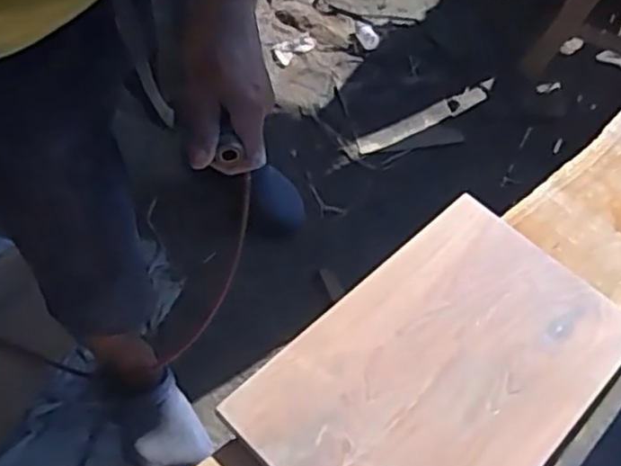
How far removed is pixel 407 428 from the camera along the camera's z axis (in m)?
0.743

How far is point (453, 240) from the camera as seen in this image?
2.921ft

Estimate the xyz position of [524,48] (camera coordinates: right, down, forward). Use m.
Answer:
(0.543, -0.467, 1.718)

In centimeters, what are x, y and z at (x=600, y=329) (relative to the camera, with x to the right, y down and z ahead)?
(34.6, 11.4, 81.1)

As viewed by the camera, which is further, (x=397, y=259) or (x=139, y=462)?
(x=139, y=462)

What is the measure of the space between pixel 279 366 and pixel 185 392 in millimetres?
475

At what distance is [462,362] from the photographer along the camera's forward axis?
0.788 meters

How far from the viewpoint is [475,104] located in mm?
1660

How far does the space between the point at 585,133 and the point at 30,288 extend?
1225mm

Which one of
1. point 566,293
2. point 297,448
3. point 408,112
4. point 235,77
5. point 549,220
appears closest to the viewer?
point 235,77

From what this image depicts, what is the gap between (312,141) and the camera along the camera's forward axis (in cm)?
152.9

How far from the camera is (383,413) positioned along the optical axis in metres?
0.748

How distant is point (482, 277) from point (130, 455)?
2.098 feet

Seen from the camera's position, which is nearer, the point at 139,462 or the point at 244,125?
the point at 244,125

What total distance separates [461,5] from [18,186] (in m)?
1.458

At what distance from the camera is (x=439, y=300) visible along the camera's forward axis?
84.2 cm

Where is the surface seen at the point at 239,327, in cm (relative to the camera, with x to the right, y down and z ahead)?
(-12.2, 16.8, 129.2)

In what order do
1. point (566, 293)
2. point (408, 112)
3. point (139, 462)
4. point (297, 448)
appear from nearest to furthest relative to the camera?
point (297, 448), point (566, 293), point (139, 462), point (408, 112)

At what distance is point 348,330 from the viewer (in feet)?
2.664

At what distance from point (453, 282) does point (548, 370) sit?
0.503 feet

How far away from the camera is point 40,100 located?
2.126ft

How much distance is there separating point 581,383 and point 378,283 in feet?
0.851
